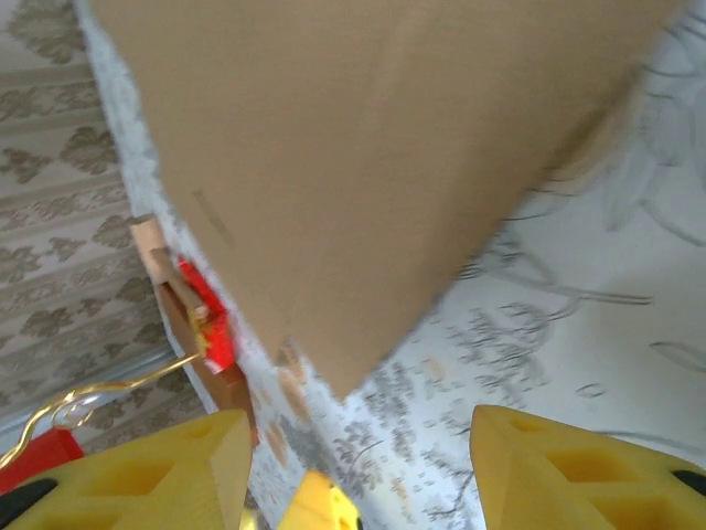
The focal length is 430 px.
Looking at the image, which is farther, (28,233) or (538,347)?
(28,233)

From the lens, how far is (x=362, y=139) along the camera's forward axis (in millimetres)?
133

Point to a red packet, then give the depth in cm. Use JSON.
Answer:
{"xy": [212, 325], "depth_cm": 34.9}

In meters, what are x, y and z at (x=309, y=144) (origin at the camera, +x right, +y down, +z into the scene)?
(-0.017, -0.044, 0.158)

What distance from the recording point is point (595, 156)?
81 millimetres

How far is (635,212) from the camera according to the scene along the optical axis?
78 mm

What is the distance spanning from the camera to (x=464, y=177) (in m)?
0.107

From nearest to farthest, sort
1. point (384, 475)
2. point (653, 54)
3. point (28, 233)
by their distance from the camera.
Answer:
1. point (653, 54)
2. point (384, 475)
3. point (28, 233)

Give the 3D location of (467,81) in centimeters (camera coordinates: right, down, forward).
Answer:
(2.5, -4.1, 9.7)

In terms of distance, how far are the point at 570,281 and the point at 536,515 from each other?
51 mm

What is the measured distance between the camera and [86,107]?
0.475 m

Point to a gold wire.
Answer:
[102, 389]

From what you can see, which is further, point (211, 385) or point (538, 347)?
point (211, 385)

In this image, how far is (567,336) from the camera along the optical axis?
100mm

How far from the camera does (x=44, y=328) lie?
66.2cm

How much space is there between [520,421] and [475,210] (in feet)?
0.168

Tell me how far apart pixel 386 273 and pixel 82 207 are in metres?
0.554

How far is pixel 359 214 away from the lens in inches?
5.92

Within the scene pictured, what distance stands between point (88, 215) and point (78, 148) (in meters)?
0.106
